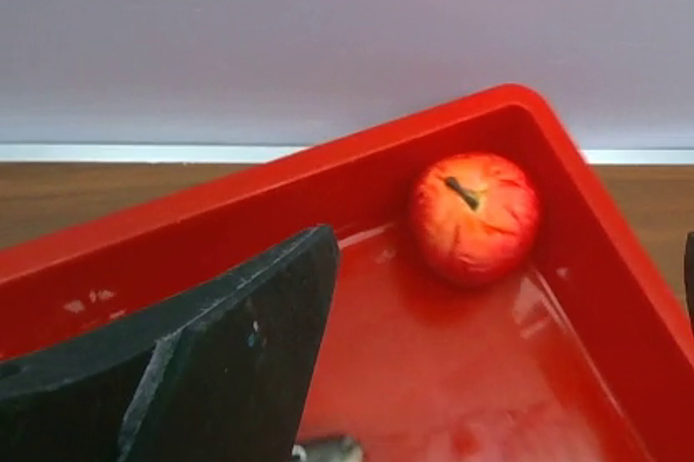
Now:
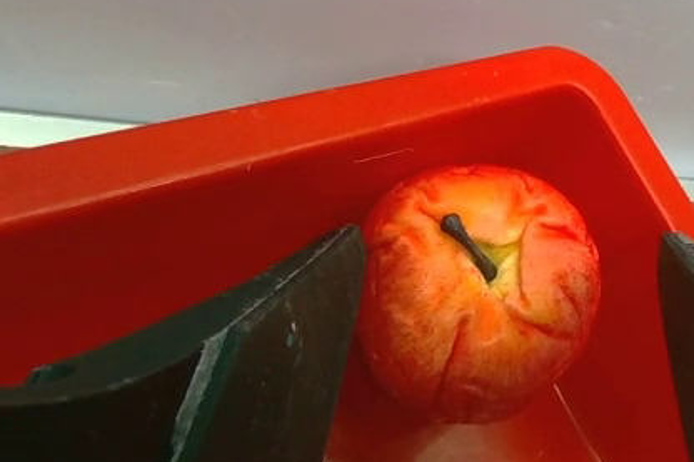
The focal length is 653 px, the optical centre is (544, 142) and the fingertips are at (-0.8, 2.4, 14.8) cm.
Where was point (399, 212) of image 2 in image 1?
[426, 178]
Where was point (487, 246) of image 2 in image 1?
[471, 192]
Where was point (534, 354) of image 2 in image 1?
[495, 242]
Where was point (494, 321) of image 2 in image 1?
[473, 227]
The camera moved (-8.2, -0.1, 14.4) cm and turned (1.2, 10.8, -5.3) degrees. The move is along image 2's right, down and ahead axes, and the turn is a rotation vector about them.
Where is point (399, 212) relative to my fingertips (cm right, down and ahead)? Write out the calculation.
Same point in image 1: (426, 178)
Lens distortion: small
With the camera's turn undone = (426, 178) rotated by (-1.2, -10.8, 5.3) degrees = (289, 177)
Shift in x = 289 - 399 = -110 px
Pixels from centre = 289 - 544 = -255 px
Depth = (focal length * move right - pixels from centre * move ahead) / shift = (653 * (-8.2) - (-255) * 14.4) / (-110) = (-5354.6 - (-3672)) / (-110) = -1682.6 / (-110) = 15.3 cm
Right of the camera = (x - centre x) * depth / focal length = (399 - 544) * 15.3 / 653 = -3.4 cm
Down from the camera = (y - centre y) * depth / focal length = (212 - 142) * 15.3 / 653 = 1.6 cm
From the fingertips = (right, down, depth) - fingertips = (-3.4, 1.6, 15.3) - (-0.8, 2.4, 14.8) = (-2.6, -0.8, 0.5) cm
If I closed now, would that point be between the fingertips? maybe
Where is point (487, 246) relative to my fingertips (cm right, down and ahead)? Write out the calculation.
Same point in image 1: (471, 192)
Lens distortion: small
With the camera's turn undone = (471, 192) rotated by (-1.2, -10.8, 5.3) degrees = (337, 195)
Shift in x = 337 - 487 = -150 px
Pixels from centre = 337 - 544 = -207 px
Depth = (focal length * move right - pixels from centre * move ahead) / shift = (653 * (-8.2) - (-207) * 14.4) / (-150) = (-5354.6 - (-2980.8)) / (-150) = -2373.8 / (-150) = 15.8 cm
Right of the camera = (x - centre x) * depth / focal length = (487 - 544) * 15.8 / 653 = -1.4 cm
Down from the camera = (y - centre y) * depth / focal length = (246 - 142) * 15.8 / 653 = 2.5 cm
From the fingertips = (right, down, depth) - fingertips = (-1.4, 2.5, 15.8) - (-0.8, 2.4, 14.8) = (-0.6, 0.1, 1.0) cm
If I closed now, would that point be between the fingertips? maybe
